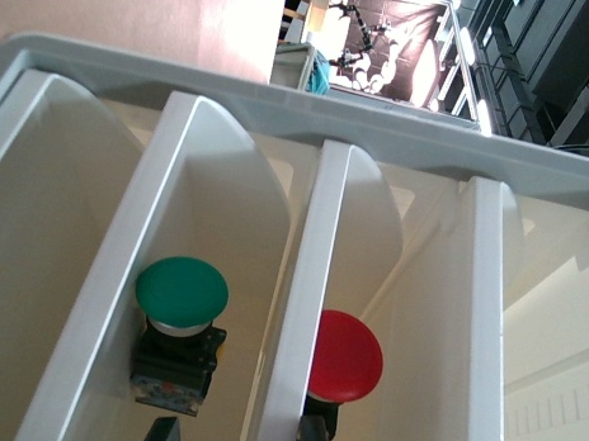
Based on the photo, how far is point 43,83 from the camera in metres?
0.211

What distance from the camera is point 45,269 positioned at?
10.10 inches

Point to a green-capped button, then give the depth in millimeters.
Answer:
[182, 292], 202 millimeters

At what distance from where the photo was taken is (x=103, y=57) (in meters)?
0.215

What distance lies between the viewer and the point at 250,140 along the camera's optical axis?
221 mm

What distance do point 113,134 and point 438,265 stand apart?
0.544 feet

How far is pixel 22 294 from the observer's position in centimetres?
23.9

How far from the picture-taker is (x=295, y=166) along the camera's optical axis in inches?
9.28

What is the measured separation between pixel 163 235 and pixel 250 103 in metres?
0.069

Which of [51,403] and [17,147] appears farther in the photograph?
[17,147]

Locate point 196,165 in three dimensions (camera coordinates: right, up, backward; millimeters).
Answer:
(-46, 25, -230)

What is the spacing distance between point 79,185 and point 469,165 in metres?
0.201

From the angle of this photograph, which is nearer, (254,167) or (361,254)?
(254,167)

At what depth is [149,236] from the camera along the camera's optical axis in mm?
184

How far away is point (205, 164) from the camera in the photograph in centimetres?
23.0

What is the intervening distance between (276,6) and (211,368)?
108.8 centimetres

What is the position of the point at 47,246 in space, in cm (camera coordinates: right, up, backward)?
(-13.1, -1.4, -25.4)

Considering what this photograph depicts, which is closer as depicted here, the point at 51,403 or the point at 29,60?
the point at 51,403
